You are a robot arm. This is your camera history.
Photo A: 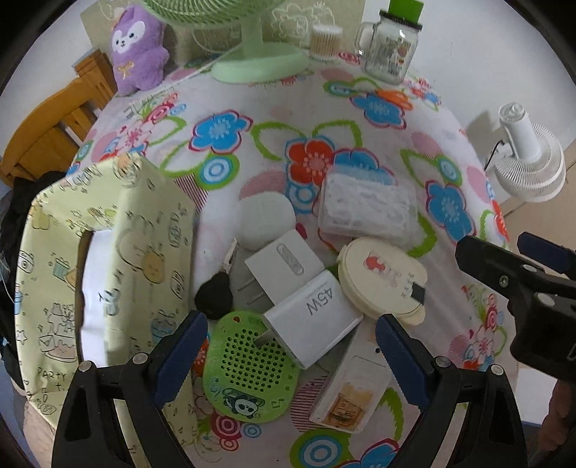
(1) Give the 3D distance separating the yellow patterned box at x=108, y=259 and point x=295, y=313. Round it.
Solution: 4 inches
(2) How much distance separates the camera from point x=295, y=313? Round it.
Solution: 5 inches
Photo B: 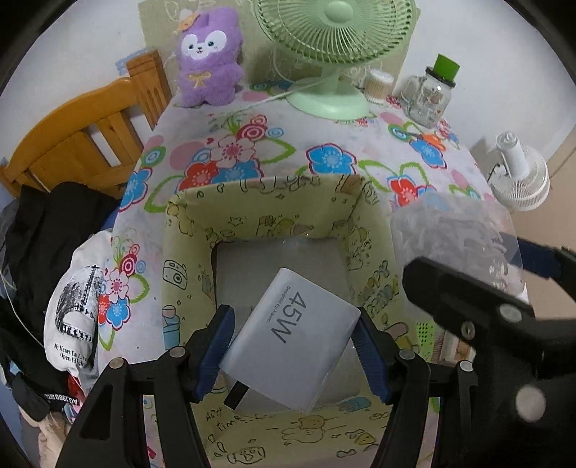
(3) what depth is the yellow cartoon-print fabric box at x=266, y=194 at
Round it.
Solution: 6 inches
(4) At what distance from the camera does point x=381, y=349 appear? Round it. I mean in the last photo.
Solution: 3 inches
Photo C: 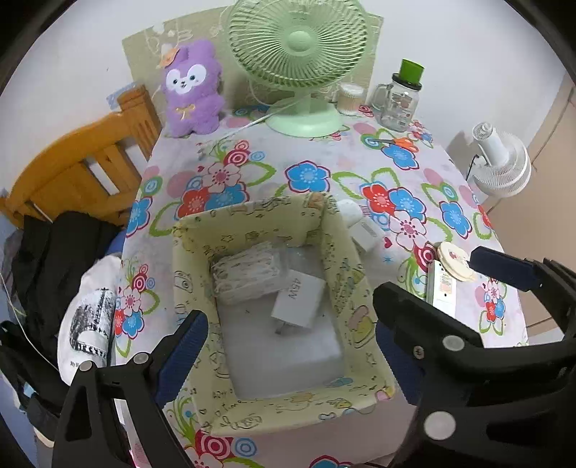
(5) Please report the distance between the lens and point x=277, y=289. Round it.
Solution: 9 inches
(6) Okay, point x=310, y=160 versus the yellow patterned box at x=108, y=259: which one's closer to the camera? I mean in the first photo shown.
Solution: The yellow patterned box at x=108, y=259
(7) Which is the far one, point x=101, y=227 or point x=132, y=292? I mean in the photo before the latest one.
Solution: Point x=101, y=227
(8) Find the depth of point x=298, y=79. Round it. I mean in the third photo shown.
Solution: 11 inches
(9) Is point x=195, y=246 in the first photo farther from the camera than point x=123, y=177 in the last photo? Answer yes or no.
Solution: No
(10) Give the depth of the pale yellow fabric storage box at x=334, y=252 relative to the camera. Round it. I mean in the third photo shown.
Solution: 8 inches
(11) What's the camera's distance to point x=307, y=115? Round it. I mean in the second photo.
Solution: 14 inches
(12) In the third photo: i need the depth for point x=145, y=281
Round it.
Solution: 10 inches
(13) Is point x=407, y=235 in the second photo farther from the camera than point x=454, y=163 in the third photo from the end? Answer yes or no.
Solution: No
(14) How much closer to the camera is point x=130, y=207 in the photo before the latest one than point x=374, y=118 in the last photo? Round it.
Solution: 8 inches
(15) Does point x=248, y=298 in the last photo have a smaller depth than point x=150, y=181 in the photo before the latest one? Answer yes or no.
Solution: Yes
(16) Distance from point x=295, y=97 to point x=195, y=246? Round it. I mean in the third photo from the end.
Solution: 9 inches
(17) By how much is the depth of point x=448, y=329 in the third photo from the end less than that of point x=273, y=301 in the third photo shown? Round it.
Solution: 4 inches
